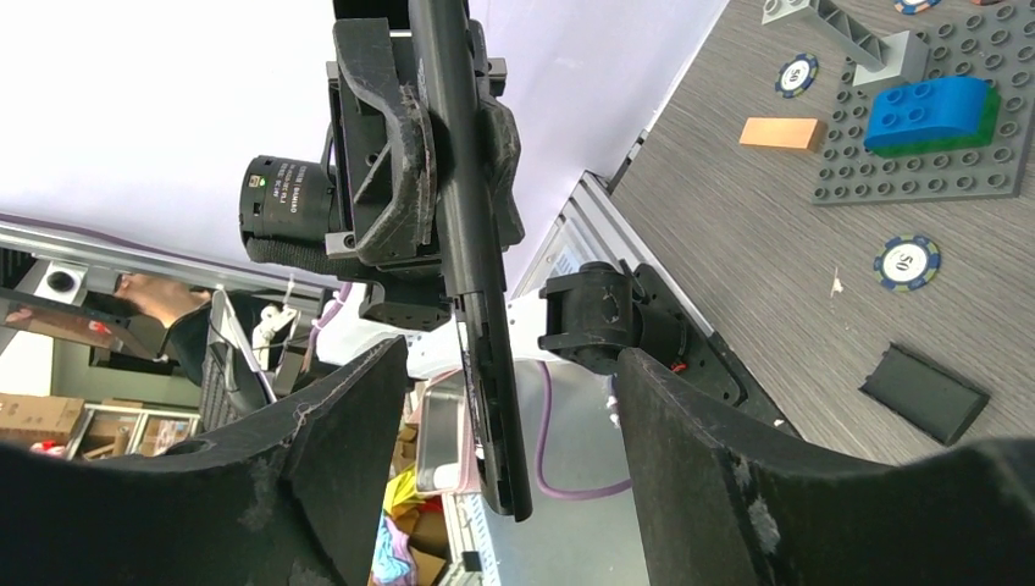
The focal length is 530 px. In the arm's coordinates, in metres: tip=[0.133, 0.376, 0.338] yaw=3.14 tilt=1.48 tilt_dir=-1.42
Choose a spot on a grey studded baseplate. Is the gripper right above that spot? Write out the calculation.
Grey studded baseplate: at (983, 45)
Going straight down, the gripper lands at: (509, 354)
Error right in the image: about 0.088 m
Error up in the image: about 0.252 m
Image right, in the arm's axes = (cos(yaw), sin(yaw)) = (cos(3.14), sin(3.14)) = (-1.000, 0.002)
Image up, in the arm's axes = (-sin(yaw), cos(yaw)) = (-0.002, -1.000)
Move = error right * image right + error up * image up = 0.088 * (-1.000, 0.002) + 0.252 * (-0.002, -1.000) = (-0.089, -0.252) m
Goal = tip + move = (0.133, 0.376) + (-0.089, -0.252) = (0.044, 0.124) m
Distance to move = sqrt((-0.089)^2 + (-0.252)^2) = 0.267 m
Lined up (within 0.02 m)? 0.267 >= 0.02, so no
